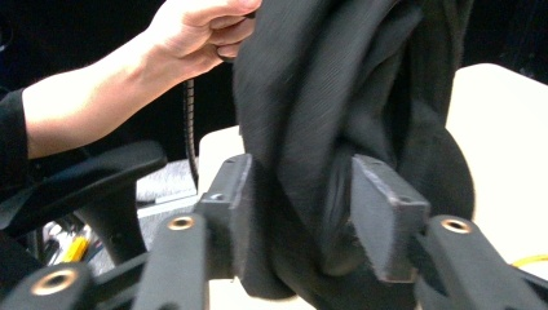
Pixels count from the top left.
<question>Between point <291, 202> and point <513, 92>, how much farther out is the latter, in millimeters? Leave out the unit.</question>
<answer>329</answer>
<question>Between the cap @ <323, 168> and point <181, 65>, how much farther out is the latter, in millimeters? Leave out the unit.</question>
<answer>141</answer>
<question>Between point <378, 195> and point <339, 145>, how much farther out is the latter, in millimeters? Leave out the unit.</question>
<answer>51</answer>
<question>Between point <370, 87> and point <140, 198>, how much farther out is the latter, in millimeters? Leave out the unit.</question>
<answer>1330</answer>
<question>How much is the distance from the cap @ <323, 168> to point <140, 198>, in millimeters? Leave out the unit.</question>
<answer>1524</answer>
